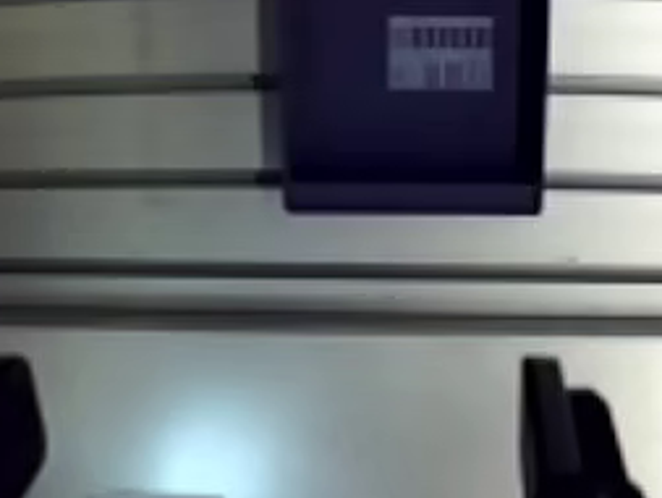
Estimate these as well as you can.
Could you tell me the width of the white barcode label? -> 5.0 cm
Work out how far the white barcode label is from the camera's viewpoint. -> Around 48.0 cm.
